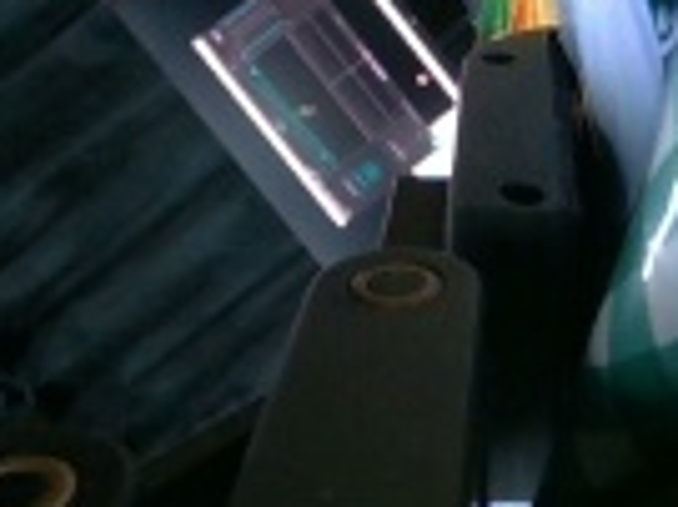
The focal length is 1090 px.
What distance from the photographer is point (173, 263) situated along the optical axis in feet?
8.575

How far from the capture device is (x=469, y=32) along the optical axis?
1915 mm

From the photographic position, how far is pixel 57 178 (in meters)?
2.575

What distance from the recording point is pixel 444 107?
1885 mm

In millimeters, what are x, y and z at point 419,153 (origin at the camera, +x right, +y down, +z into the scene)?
(145, -176, 1910)

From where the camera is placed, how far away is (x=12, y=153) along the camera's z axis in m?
2.565

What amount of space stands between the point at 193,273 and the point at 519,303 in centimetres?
254.9

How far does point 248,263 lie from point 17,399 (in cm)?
59.4

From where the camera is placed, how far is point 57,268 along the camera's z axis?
103.12 inches

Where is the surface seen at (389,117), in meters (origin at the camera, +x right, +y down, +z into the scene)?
(0.092, -0.236, 1.901)

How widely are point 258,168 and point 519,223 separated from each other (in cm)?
189.0

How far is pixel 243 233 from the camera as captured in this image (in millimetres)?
2597

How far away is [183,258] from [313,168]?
74.4 cm

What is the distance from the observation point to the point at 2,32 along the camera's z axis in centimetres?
250.8

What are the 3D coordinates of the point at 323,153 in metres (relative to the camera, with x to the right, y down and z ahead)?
(-0.019, -0.177, 1.938)

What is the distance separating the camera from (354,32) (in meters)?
1.868
